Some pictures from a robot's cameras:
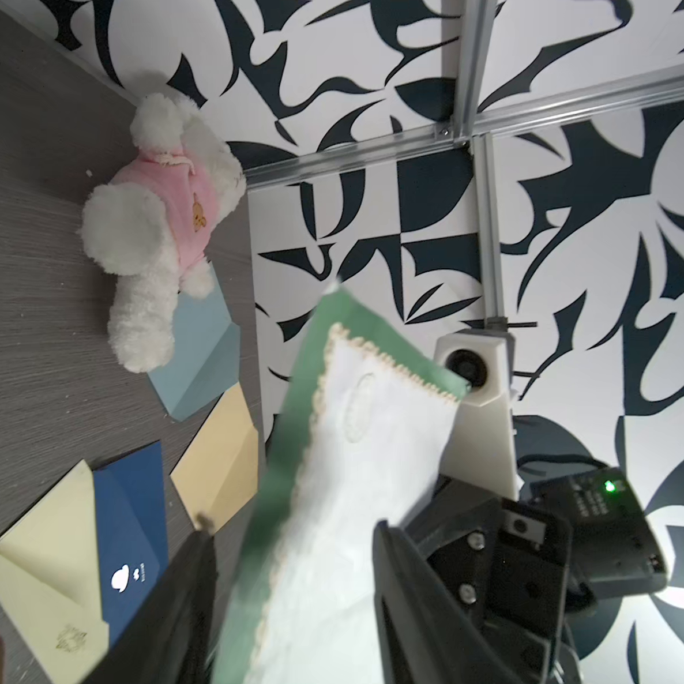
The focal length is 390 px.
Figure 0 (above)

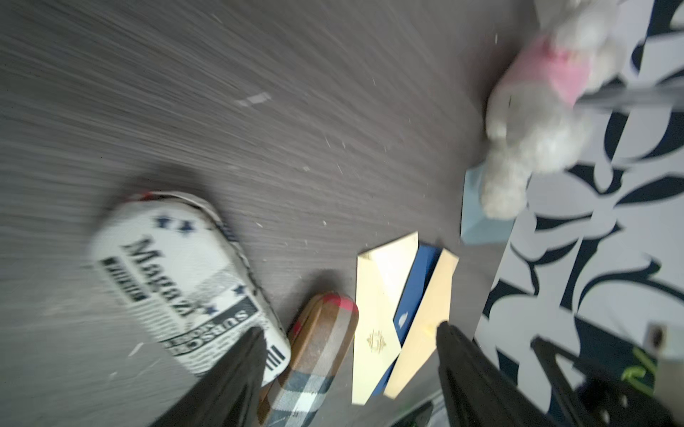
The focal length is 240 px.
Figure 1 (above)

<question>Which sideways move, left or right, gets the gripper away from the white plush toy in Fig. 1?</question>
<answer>left</answer>
